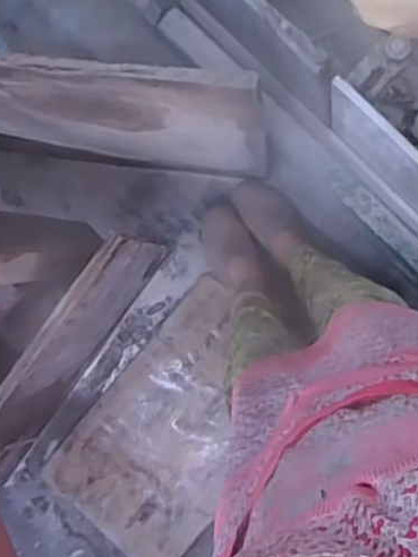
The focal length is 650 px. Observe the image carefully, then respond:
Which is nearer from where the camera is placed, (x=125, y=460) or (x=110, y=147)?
(x=110, y=147)

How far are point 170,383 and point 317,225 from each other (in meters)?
0.411

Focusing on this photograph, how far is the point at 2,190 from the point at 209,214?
1.407 ft

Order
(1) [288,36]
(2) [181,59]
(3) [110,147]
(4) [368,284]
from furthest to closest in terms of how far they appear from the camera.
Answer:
(2) [181,59], (3) [110,147], (4) [368,284], (1) [288,36]

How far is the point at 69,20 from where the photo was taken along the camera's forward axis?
1.298 m

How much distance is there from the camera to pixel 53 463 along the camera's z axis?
50.95 inches

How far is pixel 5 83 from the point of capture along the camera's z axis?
0.735 m

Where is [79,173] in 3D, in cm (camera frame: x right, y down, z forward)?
(-25.4, -20.7, 129.4)

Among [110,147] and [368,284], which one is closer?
[368,284]

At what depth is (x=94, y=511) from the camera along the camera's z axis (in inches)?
50.37

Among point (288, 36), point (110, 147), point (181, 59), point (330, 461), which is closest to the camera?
point (330, 461)

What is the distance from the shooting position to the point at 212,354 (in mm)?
1251

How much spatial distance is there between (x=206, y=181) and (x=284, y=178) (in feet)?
0.507

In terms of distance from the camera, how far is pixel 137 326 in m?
1.280

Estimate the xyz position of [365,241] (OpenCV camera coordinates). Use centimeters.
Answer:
(28.2, -6.6, 116.6)

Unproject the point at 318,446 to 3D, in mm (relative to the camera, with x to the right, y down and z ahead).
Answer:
(82, 125, 487)

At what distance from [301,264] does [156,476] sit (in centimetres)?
51.2

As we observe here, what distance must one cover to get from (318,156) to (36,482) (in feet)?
2.736

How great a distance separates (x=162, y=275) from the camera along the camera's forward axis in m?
1.280

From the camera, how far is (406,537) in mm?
281

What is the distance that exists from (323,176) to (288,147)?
0.073 m

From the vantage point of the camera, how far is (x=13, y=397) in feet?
2.942

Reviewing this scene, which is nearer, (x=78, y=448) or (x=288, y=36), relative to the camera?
(x=288, y=36)
